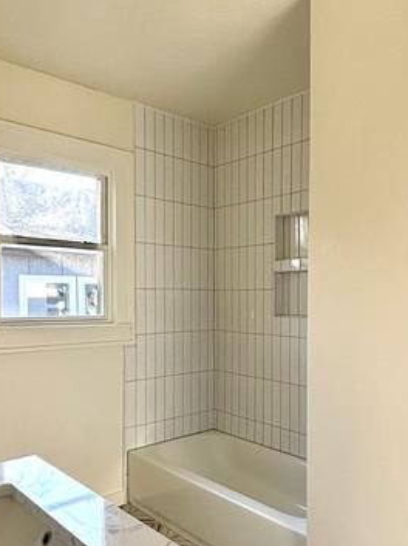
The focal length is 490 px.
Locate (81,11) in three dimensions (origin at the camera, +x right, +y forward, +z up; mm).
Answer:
(-507, 2197, 1079)

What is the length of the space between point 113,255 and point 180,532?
1650 mm

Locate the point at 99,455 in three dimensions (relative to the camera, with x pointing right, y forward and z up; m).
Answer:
(-0.63, 2.90, -1.12)

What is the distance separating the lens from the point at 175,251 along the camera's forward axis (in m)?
3.35

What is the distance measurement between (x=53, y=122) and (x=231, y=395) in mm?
2050

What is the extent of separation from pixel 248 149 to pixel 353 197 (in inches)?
66.3

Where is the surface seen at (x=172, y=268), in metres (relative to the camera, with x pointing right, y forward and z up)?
(-0.20, 3.32, 0.01)

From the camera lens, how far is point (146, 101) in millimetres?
3168

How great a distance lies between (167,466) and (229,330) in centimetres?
105

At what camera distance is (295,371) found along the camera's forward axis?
2.93 m

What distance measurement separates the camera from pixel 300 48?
245cm

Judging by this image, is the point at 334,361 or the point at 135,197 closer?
the point at 334,361

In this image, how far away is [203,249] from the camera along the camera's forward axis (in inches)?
138

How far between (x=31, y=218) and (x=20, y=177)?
225 millimetres

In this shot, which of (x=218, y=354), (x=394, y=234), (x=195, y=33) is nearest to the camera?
(x=394, y=234)

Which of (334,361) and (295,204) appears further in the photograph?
(295,204)

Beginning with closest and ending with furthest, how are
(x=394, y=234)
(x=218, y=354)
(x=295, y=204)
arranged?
(x=394, y=234) < (x=295, y=204) < (x=218, y=354)

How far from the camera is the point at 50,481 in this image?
4.04 feet

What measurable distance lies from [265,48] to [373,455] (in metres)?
1.94

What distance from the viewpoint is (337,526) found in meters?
1.71

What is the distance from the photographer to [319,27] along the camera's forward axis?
192cm

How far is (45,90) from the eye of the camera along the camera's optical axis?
9.23ft

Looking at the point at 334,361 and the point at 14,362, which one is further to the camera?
the point at 14,362
